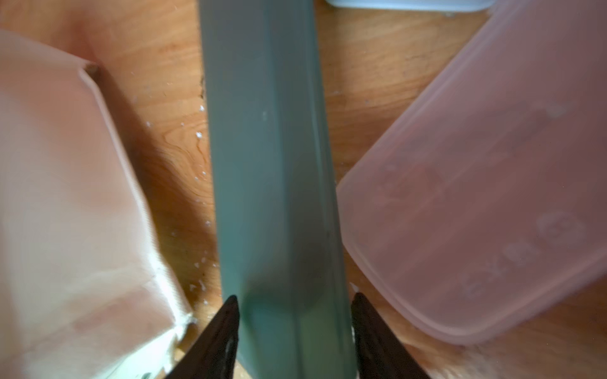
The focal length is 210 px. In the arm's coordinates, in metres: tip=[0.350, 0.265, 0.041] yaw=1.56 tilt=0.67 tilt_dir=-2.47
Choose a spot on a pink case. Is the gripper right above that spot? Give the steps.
Pink case: pixel (473, 204)
Where the gripper would land: (317, 285)
Gap right in the image ≈ 0.069 m
Gap up in the image ≈ 0.043 m
Image right, in the arm's axes = (cos(yaw), sin(yaw)) = (cos(1.56), sin(1.56)) = (0.011, 1.000)
Image up, in the arm's axes = (-sin(yaw), cos(yaw)) = (-1.000, 0.011)
Move = gap right * image right + gap up * image up = 0.069 * (0.011, 1.000) + 0.043 * (-1.000, 0.011) = (-0.042, 0.069) m
Goal = tip + move = (0.350, 0.265) + (-0.042, 0.069) = (0.308, 0.334) m
Distance to move = sqrt((-0.042)^2 + 0.069^2) = 0.081 m
Lined up (within 0.02 m)? 0.081 >= 0.02, so no
